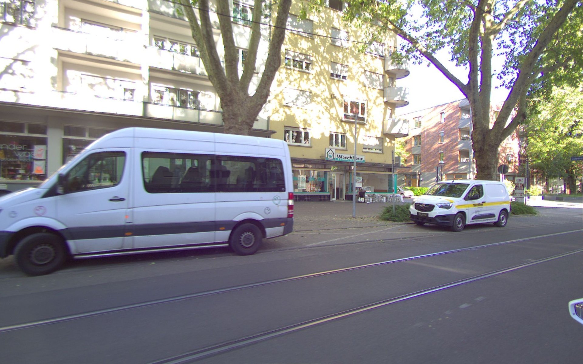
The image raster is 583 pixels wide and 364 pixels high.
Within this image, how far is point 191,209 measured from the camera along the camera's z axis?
238 inches

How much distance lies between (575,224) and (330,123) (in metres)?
15.9

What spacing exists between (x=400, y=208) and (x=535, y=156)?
45.4 m

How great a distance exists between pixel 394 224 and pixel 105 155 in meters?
9.40

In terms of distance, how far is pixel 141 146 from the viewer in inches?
225

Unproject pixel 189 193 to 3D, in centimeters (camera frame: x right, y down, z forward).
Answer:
(-211, 19, 604)

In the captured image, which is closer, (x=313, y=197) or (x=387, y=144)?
(x=313, y=197)

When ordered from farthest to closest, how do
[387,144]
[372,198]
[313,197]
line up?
[387,144]
[372,198]
[313,197]

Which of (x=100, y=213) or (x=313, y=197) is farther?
(x=313, y=197)

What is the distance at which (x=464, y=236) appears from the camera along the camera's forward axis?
887cm

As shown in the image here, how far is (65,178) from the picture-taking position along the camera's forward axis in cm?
517

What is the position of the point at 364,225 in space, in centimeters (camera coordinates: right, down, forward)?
(252, 142, 1064)

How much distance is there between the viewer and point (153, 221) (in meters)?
5.75

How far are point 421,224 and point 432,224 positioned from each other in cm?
46

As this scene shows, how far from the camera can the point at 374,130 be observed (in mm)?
26264

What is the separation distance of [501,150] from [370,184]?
3196cm

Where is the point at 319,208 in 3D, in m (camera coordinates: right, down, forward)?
(1.38, 1.25, 16.10)

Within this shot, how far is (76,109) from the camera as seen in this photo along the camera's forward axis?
14.8 meters

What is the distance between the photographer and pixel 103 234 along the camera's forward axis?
17.7ft

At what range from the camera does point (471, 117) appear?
1542cm

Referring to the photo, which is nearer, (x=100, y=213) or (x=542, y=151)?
(x=100, y=213)

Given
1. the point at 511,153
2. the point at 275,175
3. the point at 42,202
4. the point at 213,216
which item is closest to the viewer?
the point at 42,202

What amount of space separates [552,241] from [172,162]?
990 cm
